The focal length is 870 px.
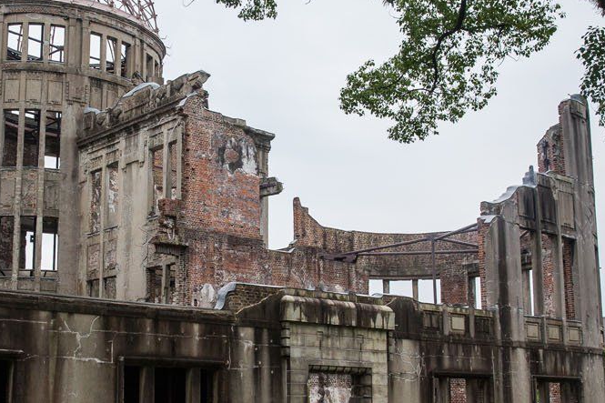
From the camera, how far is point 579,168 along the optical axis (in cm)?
3136

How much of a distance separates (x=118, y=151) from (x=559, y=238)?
1559cm

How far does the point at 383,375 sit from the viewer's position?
20307 millimetres

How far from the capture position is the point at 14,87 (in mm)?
34828

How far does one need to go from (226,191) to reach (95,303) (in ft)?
45.1

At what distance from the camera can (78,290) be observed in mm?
32076

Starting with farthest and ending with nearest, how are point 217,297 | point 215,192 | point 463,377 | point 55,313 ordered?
point 215,192 > point 463,377 > point 217,297 > point 55,313

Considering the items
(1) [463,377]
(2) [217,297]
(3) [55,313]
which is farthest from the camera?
(1) [463,377]

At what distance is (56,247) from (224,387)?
18.6 metres

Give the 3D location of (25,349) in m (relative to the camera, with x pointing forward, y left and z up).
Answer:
(14.47, 4.77, -2.55)

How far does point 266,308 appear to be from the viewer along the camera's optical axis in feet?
59.7

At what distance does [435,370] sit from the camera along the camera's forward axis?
74.5 feet

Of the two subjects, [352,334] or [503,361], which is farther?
[503,361]

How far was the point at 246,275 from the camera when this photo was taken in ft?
94.5

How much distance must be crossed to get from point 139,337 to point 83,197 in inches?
736

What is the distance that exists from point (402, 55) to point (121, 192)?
17.6m

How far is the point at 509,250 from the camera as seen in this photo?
2699 cm

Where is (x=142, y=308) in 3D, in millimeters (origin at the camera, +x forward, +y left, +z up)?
(16015, 2992, -2008)

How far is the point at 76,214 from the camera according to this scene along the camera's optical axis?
112ft

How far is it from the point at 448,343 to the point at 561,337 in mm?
6673

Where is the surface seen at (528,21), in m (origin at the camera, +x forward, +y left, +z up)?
(15.34, -3.72, 2.99)

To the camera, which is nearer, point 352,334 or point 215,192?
point 352,334

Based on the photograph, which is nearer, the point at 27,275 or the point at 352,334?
the point at 352,334
